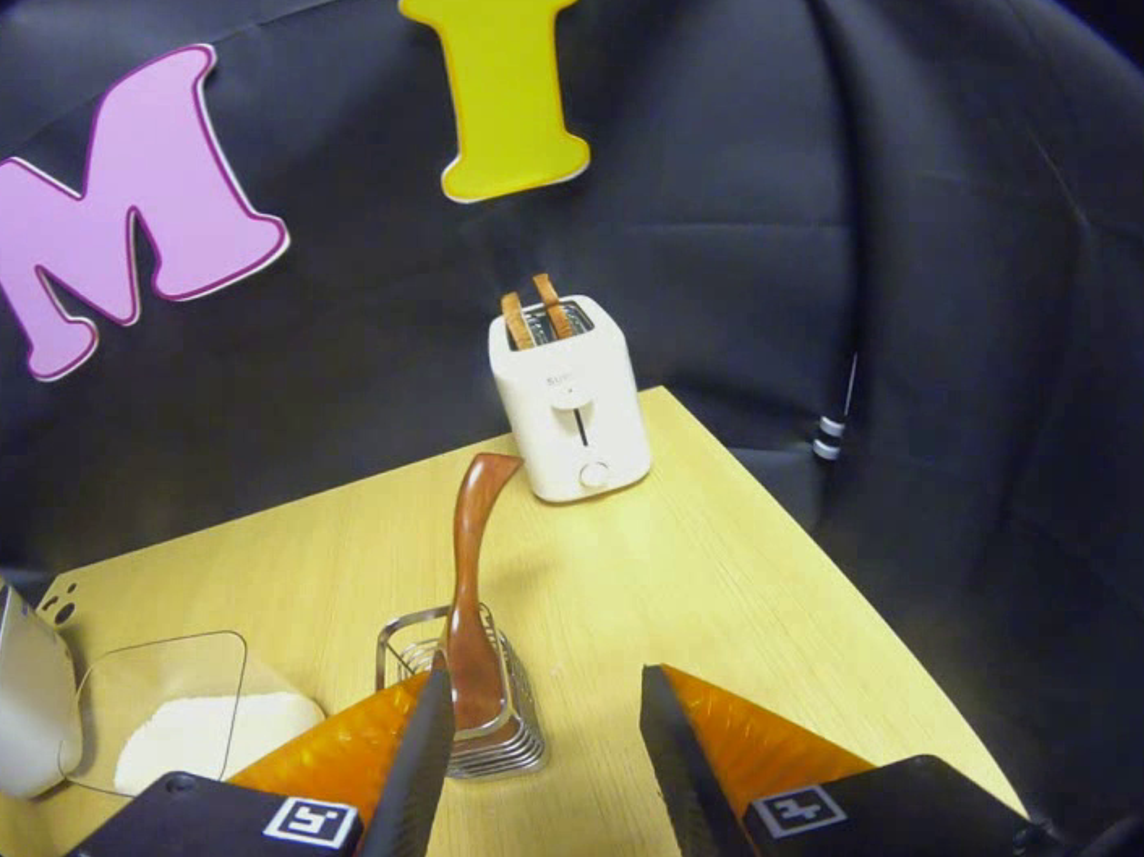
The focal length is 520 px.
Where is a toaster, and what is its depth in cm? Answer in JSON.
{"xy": [566, 379], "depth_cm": 42.3}
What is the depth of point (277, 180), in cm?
37.6
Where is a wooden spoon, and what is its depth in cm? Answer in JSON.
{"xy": [473, 655], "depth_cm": 24.0}
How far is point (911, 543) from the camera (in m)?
0.495
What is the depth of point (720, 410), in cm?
65.2
